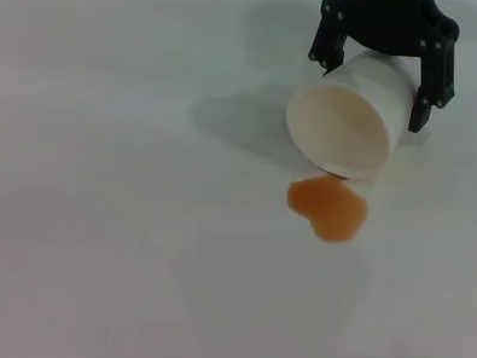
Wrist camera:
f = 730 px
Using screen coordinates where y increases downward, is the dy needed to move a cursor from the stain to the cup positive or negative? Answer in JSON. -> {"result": "negative"}
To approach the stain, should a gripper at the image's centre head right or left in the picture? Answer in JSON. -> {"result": "right"}
